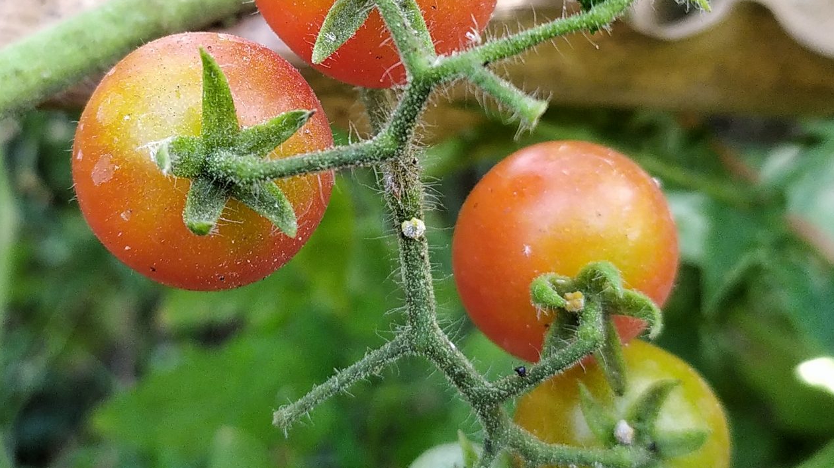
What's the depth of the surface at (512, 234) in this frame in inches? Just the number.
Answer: 4.8
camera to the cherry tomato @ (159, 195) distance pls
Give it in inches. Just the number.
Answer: 4.3
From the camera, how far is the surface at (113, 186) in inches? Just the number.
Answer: 4.4
